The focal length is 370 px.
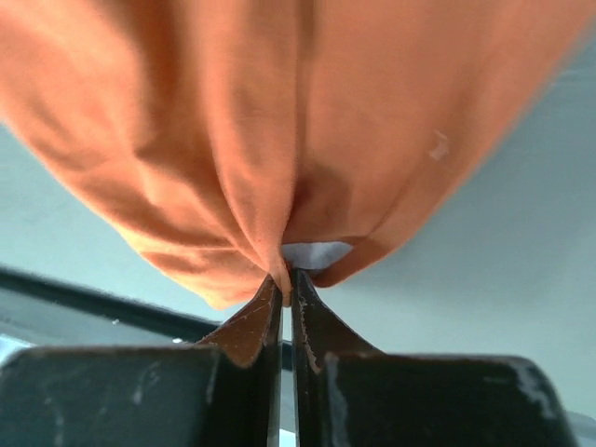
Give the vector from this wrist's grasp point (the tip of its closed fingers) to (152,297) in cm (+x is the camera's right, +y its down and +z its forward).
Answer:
(-8.4, 2.2, 6.9)

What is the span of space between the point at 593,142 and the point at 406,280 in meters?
0.071

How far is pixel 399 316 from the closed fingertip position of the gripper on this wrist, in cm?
4.9

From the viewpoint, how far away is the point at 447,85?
0.293 feet

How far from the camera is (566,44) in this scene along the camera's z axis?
71 mm

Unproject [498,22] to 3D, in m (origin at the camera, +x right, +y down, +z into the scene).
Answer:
(0.043, -0.043, 0.077)

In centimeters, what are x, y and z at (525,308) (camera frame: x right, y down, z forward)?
(7.8, 2.8, 12.4)

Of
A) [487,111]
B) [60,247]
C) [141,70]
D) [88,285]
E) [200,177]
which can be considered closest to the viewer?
[487,111]

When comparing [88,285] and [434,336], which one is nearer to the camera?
[434,336]

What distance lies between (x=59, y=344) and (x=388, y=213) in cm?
37.5

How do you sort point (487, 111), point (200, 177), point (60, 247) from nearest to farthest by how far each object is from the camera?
point (487, 111) → point (200, 177) → point (60, 247)

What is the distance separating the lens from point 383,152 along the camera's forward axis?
0.345 ft

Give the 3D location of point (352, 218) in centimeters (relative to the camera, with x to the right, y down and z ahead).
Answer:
(1.8, -0.3, 12.4)

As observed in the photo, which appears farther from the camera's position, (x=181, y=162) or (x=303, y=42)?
(x=181, y=162)

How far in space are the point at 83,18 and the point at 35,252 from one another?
183mm

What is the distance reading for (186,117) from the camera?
4.65 inches

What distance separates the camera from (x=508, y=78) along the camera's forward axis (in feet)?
0.263

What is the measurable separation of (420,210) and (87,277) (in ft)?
0.700

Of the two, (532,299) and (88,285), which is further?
(88,285)

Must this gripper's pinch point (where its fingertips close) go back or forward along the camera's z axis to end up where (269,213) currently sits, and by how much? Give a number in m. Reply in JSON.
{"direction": "back", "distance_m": 0.022}

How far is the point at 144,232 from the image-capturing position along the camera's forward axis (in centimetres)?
15.1

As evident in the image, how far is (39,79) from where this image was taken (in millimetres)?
122

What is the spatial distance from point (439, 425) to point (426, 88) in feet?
0.271

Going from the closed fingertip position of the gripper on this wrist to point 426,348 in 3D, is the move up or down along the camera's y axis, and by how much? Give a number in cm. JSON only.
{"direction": "down", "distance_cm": 3.4}

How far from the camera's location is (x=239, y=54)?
95 millimetres

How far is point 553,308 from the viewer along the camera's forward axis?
0.119 m

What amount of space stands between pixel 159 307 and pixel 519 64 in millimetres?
219
